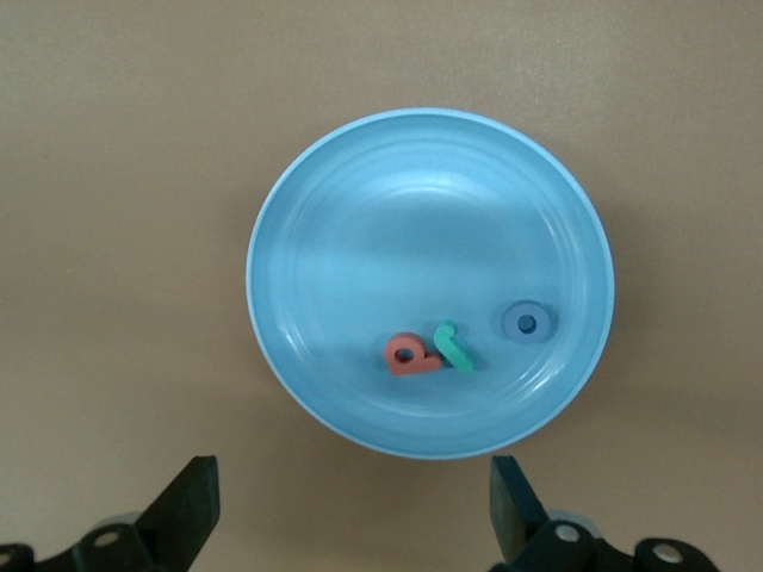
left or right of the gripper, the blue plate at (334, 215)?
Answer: Left, no doubt.
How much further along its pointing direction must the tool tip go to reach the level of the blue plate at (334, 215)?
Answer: Roughly 0.107 m.
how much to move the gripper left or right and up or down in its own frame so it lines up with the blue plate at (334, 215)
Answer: Go 0.019 m to the left and 0.096 m up.
